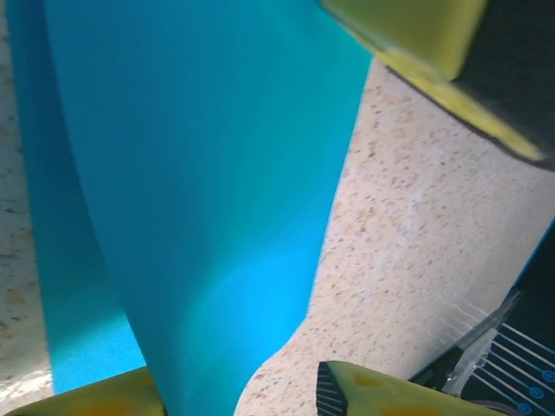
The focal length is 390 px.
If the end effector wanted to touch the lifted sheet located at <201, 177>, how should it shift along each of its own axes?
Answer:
left: 0.014 m, then up: 0.043 m, then forward: 0.023 m
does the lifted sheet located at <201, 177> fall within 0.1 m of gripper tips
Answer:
yes
